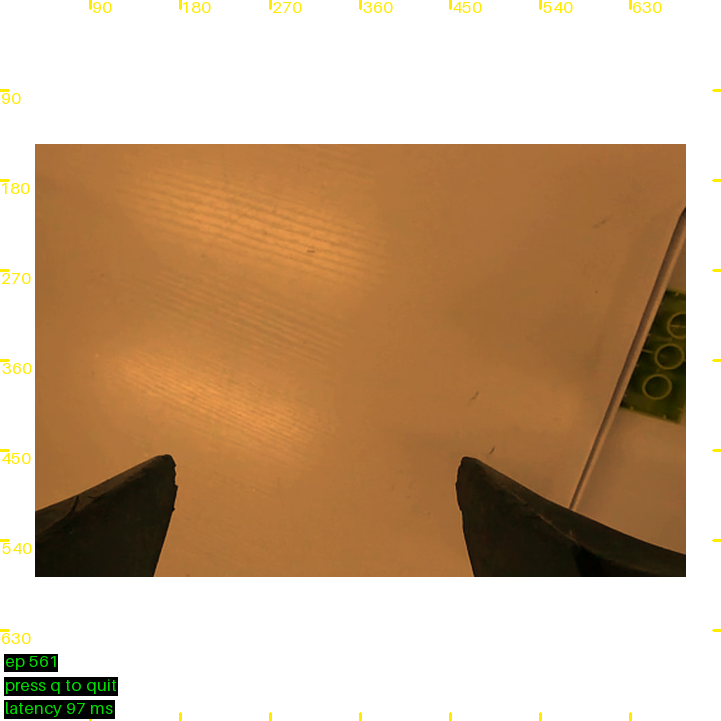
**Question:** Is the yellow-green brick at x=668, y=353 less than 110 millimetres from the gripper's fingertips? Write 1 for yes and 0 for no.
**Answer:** 0

